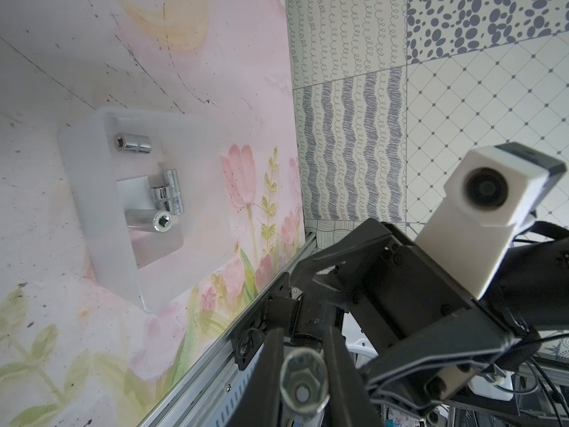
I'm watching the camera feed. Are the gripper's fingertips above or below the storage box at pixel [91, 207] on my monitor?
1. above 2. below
2. below
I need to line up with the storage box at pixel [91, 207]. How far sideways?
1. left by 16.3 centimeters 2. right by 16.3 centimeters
1. left by 16.3 centimeters
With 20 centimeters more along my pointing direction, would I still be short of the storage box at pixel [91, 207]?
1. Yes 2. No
2. No
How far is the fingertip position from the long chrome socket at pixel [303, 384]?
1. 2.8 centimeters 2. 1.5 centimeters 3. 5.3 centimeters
1. 2.8 centimeters
